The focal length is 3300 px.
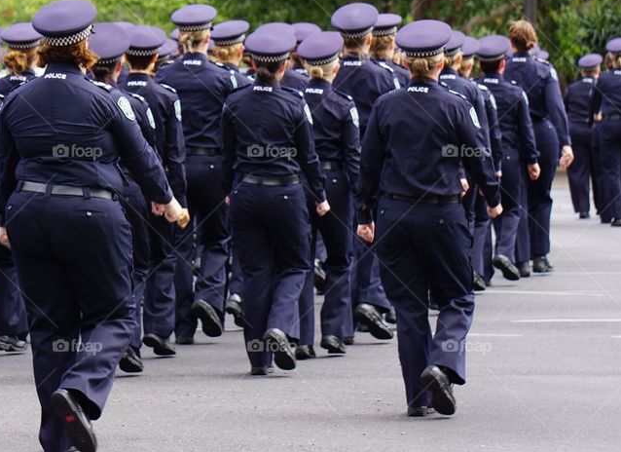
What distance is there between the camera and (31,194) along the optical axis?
15359 millimetres

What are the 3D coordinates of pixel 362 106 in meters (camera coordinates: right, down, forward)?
(0.38, -0.88, 24.42)

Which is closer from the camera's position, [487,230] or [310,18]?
[487,230]

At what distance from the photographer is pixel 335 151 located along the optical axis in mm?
22619

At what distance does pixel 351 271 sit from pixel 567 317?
2601 mm

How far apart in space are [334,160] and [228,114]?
1996mm

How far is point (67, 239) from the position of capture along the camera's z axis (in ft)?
49.9

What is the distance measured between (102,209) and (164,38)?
28.4 ft

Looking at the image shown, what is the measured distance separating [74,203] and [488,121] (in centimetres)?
1200

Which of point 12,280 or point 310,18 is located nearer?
point 12,280

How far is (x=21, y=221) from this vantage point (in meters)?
15.4

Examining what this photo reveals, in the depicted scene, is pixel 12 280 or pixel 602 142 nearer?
pixel 12 280

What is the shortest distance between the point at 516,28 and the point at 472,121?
12.1 meters

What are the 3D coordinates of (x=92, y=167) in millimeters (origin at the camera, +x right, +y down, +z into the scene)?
(-1007, -273, 15277)

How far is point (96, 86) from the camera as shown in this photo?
15.5 m

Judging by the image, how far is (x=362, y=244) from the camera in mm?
24300

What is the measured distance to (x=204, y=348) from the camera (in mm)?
23363

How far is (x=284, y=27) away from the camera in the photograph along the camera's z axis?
2104 cm

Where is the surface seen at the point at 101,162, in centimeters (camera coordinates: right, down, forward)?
(-97, -30, 1538)

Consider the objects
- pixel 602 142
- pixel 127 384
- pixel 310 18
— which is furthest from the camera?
pixel 310 18

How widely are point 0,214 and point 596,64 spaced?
23.9m

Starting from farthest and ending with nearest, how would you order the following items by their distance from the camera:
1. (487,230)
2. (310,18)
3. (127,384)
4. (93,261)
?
1. (310,18)
2. (487,230)
3. (127,384)
4. (93,261)

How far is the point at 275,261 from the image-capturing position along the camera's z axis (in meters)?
20.9
